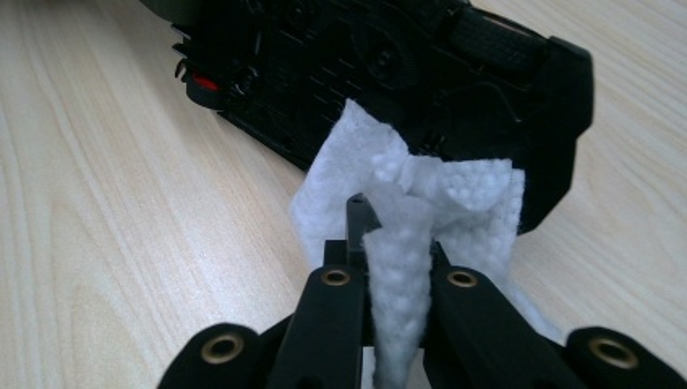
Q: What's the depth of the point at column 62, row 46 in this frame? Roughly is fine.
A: Roughly 0.18 meters.
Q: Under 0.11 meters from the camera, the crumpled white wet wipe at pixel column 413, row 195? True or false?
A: True.
